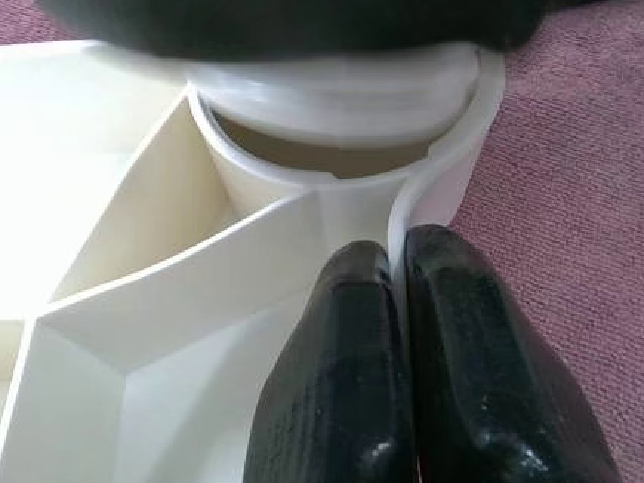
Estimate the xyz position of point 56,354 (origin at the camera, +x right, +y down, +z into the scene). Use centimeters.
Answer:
(-5.7, 2.4, 13.5)

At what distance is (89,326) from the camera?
136mm

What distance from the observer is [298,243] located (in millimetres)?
131

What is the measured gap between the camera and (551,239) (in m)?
0.133

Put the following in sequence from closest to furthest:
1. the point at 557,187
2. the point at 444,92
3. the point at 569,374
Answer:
the point at 569,374
the point at 444,92
the point at 557,187

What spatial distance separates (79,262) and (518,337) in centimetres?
10.5

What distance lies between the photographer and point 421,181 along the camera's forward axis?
119 mm

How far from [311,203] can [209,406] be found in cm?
6.2

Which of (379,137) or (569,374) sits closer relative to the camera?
(569,374)

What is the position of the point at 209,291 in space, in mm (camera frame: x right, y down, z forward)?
(-25, 11, 138)

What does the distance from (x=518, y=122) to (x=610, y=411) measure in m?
0.069

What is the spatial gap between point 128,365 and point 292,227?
6.0cm

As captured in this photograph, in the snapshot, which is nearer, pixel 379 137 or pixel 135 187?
pixel 379 137

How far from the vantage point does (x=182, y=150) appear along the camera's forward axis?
151mm

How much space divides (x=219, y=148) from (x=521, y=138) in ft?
0.237

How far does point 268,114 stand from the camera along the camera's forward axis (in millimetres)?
119

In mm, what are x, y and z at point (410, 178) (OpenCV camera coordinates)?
(18, -12, 118)

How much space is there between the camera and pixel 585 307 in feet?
0.416

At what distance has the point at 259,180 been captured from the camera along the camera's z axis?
4.92 inches

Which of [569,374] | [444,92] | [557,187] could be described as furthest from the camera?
[557,187]

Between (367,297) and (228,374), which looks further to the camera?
(228,374)

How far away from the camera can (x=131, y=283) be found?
12.8 centimetres

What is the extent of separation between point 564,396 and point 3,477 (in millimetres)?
104
